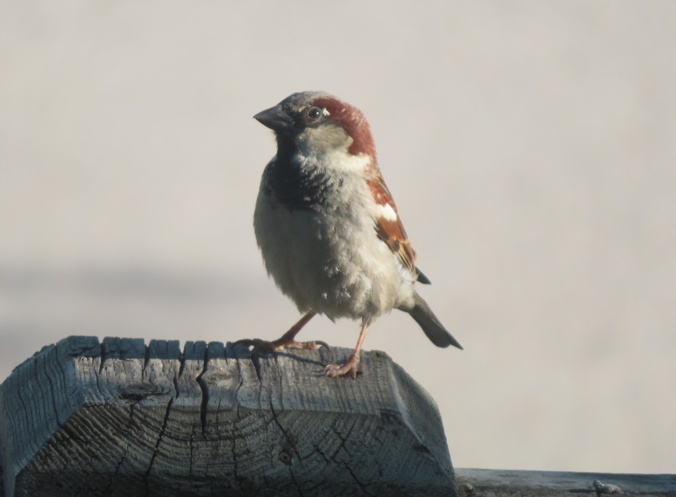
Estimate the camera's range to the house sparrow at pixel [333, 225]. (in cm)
Approximately 41.1 cm
